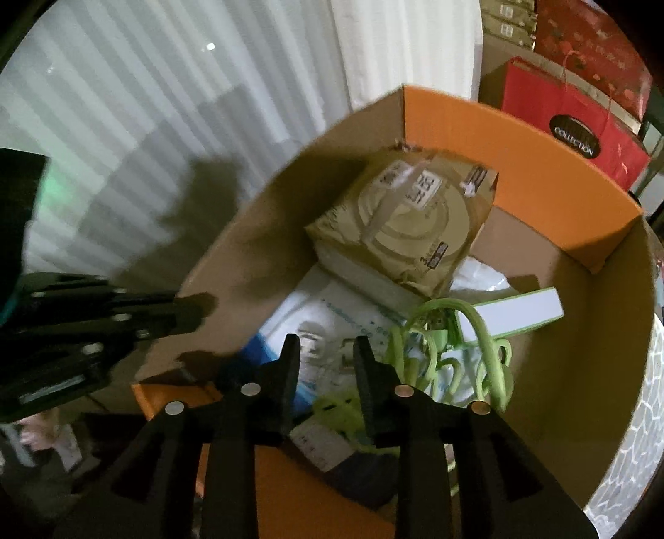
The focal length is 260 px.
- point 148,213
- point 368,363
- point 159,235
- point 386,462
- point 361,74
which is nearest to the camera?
point 368,363

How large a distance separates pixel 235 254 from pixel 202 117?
21.9 centimetres

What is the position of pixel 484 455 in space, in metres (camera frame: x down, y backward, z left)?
(0.048, -0.045, -0.042)

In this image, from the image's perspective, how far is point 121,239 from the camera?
269 mm

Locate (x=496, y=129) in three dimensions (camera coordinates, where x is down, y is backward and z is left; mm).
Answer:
(-111, -139, -131)

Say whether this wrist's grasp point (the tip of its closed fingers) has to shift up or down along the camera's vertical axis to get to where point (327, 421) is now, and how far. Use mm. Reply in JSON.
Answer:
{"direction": "down", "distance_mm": 60}

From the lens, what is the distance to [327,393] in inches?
6.39

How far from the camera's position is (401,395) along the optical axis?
74 millimetres

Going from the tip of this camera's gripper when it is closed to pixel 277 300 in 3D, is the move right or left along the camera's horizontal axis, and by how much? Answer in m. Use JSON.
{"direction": "left", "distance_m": 0.040}

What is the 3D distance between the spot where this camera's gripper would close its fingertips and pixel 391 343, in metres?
0.040

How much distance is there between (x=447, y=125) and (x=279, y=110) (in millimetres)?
215

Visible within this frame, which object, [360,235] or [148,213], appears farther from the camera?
[148,213]

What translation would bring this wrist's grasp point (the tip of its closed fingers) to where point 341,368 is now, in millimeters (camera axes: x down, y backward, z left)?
(28, -39, -9)

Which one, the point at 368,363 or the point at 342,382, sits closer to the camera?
the point at 368,363

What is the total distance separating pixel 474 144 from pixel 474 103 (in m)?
0.038

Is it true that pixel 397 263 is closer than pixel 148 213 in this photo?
Yes

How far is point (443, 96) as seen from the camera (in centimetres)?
15.1

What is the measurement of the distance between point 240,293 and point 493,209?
228 mm

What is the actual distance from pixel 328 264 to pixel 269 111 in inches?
9.35

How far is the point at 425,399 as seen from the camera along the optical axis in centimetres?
7.1

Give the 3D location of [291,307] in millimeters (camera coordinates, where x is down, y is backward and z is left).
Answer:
(26, -200, 28)

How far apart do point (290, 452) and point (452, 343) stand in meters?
0.137

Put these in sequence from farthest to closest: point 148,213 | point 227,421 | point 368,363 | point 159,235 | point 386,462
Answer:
1. point 159,235
2. point 148,213
3. point 386,462
4. point 368,363
5. point 227,421

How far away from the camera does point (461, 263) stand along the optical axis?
144 millimetres

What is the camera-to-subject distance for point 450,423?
0.213ft

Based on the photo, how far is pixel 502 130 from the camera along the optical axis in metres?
0.136

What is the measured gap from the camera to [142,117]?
19.7 centimetres
